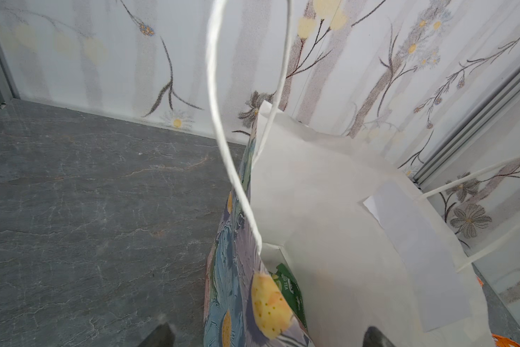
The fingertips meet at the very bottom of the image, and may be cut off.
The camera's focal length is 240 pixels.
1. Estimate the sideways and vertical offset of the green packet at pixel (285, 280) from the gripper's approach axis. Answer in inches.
1.2in right, then 6.8in down.
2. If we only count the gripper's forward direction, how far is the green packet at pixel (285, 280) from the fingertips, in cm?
20.9cm.
